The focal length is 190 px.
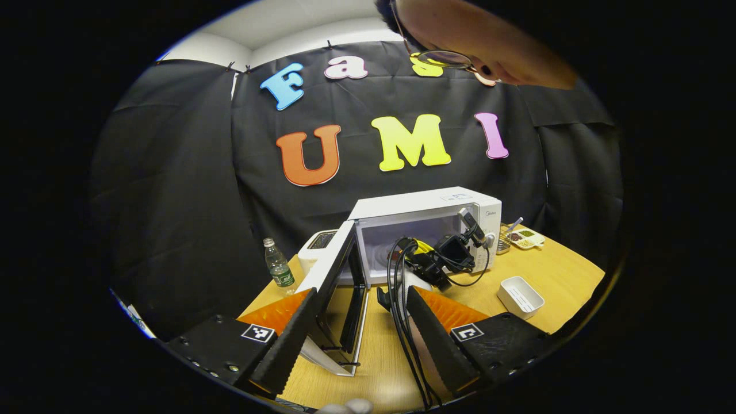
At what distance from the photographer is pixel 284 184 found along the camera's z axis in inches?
29.75

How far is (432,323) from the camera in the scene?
0.279 feet

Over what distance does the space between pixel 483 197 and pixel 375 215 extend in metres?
0.298

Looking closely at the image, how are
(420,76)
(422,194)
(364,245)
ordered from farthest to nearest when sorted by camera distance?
(420,76) → (422,194) → (364,245)

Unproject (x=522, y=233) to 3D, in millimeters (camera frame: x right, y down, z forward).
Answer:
(638, 109, 546)

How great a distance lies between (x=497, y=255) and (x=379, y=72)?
1.051m

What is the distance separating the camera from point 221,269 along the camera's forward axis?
577 millimetres

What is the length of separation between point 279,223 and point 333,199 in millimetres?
290

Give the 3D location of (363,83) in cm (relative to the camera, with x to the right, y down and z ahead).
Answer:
(-1.3, -69.9, 69.0)

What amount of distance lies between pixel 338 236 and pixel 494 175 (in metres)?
0.844

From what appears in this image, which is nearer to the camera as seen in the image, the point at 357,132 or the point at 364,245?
the point at 364,245

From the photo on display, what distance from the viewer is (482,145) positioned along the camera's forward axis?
71.3cm

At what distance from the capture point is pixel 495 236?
0.385 meters

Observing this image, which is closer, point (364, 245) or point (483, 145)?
point (364, 245)

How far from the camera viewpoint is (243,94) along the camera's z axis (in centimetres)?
63.3

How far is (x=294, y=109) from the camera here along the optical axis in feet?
2.304

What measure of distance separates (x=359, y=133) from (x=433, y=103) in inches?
16.38

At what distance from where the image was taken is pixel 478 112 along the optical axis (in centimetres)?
68.7

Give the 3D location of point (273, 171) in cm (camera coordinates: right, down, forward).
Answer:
(-42.1, -20.1, 74.0)

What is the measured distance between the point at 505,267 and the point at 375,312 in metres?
0.415

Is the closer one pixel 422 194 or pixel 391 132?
pixel 422 194

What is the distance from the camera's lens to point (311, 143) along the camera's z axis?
738mm

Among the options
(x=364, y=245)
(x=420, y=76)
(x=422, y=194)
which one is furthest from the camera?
(x=420, y=76)
